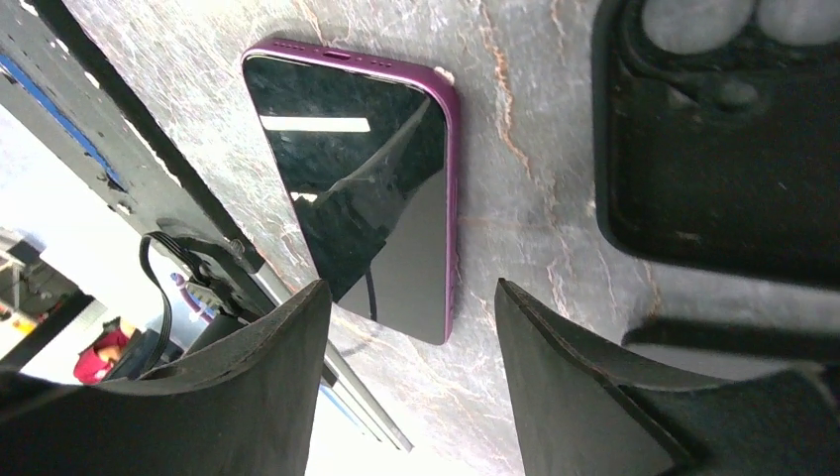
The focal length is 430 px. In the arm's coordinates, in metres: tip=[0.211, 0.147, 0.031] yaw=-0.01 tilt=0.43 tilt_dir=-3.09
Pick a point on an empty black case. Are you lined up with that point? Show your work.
Empty black case: at (724, 149)
Where the gripper would land: (433, 249)
Error right in the image ~ 0.065 m
Error up in the image ~ 0.069 m
Image right, in the arm's axes = (cos(yaw), sin(yaw)) = (cos(-0.01), sin(-0.01)) = (1.000, -0.010)
Image up, in the arm's axes = (-sin(yaw), cos(yaw)) = (0.010, 1.000)
Move = error right * image right + error up * image up = 0.065 * (1.000, -0.010) + 0.069 * (0.010, 1.000) = (0.066, 0.068) m
Target = tip + move = (0.211, 0.147) + (0.066, 0.068) = (0.277, 0.215) m
Length of the move = sqrt(0.066**2 + 0.068**2) = 0.095 m
Lined up (within 0.02 m)? 0.095 >= 0.02, so no
